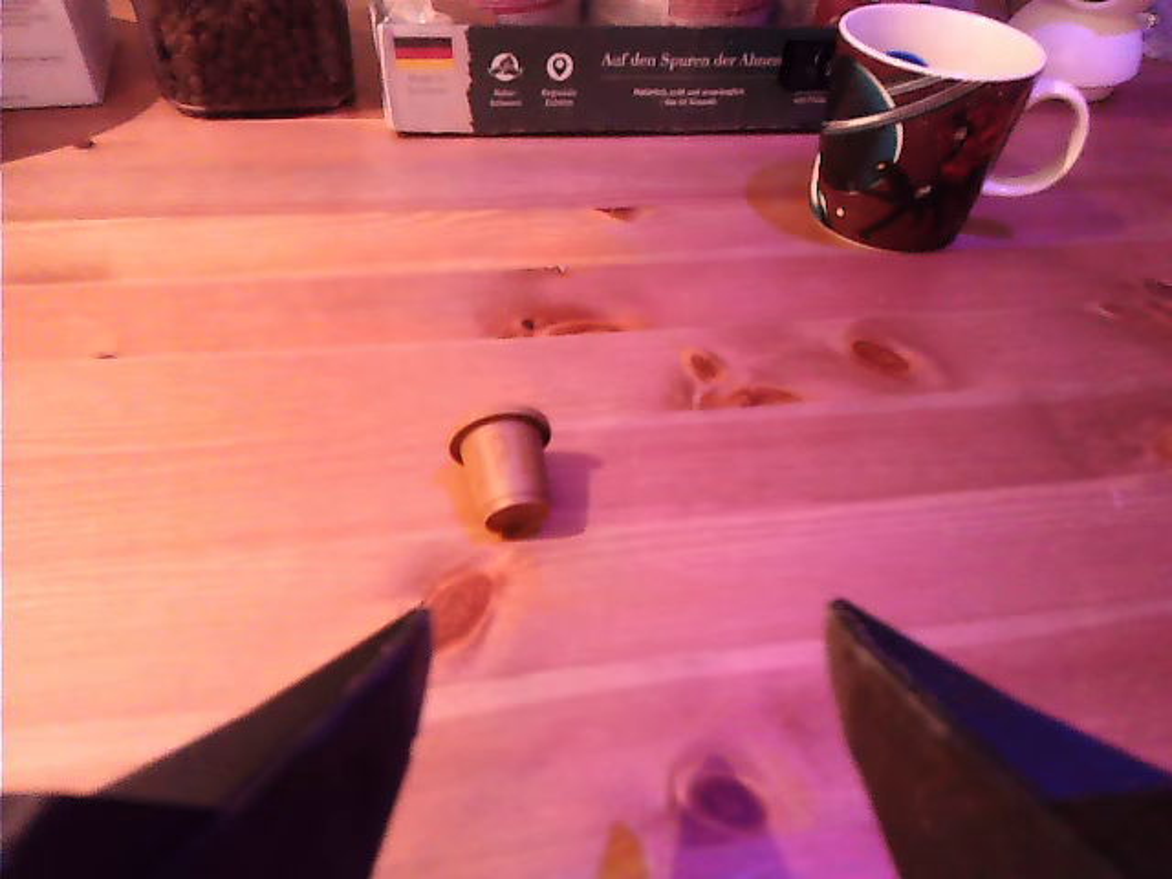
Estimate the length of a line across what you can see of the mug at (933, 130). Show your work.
Physical size ≈ 10.7 cm
Endpoints: (828, 112), (1077, 157)
Apparent size = √((1077 − 828)² + (157 − 112)²) = 253 px
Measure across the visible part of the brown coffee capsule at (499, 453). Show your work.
Physical size ≈ 3.6 cm
Endpoints: (499, 409), (499, 533)
Apparent size = 533 − 409 = 124 px
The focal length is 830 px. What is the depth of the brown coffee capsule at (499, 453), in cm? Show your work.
Distance from the camera = focal length × physical size / apparent size = 830 × 3.6 / 124 = 24.1 cm
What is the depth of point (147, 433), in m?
0.262
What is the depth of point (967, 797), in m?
0.090
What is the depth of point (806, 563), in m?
0.241
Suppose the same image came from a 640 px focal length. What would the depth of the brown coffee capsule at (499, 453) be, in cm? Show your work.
Distance from the camera = focal length × physical size / apparent size = 640 × 3.6 / 124 = 18.6 cm
